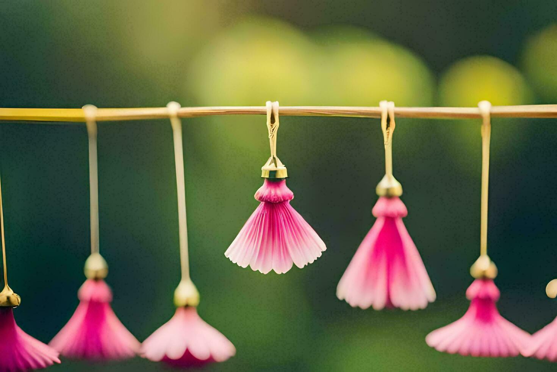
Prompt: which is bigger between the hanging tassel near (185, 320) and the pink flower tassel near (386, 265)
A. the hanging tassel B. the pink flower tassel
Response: A. the hanging tassel

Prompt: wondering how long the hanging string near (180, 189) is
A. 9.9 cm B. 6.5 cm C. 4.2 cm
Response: B. 6.5 cm

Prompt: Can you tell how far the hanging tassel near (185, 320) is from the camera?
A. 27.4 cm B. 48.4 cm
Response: A. 27.4 cm

